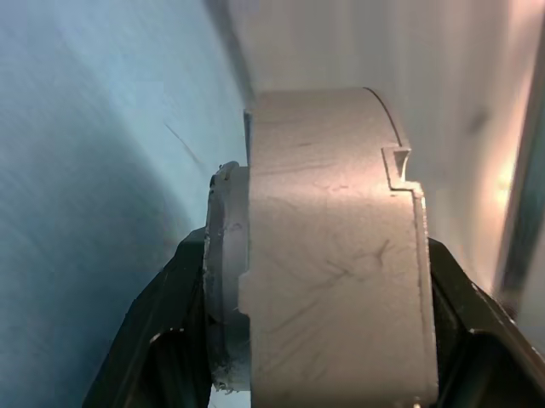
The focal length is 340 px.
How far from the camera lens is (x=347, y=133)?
0.229 ft

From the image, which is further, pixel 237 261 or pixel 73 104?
pixel 73 104

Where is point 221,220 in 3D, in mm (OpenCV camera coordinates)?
(-11, 3, 72)

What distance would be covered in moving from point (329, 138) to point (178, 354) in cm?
5.2

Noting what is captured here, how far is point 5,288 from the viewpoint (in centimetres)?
7.5

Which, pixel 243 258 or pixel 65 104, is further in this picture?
pixel 65 104

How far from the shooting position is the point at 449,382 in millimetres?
65

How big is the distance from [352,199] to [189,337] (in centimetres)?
4.0

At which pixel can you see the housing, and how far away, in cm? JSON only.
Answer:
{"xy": [331, 255], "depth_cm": 6.0}

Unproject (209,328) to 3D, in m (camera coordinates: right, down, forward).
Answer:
(-0.013, 0.025, 0.069)

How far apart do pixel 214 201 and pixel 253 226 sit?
0.058 feet

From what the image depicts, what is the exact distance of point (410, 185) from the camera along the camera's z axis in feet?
0.210

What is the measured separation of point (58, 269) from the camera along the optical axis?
8.7 cm

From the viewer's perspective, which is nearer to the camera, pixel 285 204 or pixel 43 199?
pixel 285 204

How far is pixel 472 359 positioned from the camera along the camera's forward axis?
6.1 cm

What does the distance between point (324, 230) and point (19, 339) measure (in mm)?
72

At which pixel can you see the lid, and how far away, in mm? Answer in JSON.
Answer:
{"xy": [223, 281], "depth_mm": 68}

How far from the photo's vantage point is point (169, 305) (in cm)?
6.4

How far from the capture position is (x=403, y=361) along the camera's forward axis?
57 mm
